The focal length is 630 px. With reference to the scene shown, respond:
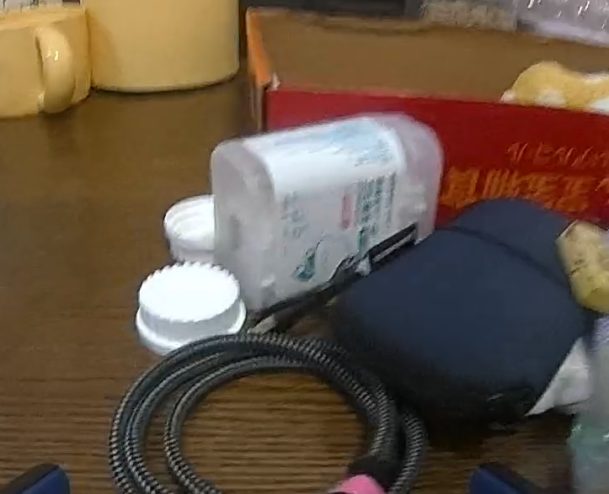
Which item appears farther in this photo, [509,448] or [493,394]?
[509,448]

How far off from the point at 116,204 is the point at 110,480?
7.38 inches

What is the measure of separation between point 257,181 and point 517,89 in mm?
303

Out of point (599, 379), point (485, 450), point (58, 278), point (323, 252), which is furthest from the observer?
point (58, 278)

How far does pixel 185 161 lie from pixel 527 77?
0.854ft

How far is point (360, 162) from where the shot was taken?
0.761ft

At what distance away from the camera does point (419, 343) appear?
0.181 metres

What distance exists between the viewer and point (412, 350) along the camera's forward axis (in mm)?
179

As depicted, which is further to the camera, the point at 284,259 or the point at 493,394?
the point at 284,259

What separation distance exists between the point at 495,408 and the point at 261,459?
0.072 metres

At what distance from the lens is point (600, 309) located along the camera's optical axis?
8.25 inches

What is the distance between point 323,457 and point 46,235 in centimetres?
19.2

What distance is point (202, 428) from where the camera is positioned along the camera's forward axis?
7.62 inches

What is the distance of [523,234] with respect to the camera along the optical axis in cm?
23.5

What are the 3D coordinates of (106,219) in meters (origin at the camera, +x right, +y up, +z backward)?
(-0.102, 0.016, -0.314)

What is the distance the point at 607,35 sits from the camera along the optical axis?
2.287ft

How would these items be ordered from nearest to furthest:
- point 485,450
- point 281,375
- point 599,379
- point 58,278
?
point 599,379 → point 485,450 → point 281,375 → point 58,278

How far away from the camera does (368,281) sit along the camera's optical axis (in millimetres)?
202

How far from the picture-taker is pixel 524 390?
0.570ft

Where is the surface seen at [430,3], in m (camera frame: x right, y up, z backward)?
(0.132, 0.254, -0.611)

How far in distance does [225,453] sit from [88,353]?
0.239 feet

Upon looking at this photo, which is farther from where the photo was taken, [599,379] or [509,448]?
[509,448]

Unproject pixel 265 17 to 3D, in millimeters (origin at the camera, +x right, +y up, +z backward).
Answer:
(-28, 180, -468)
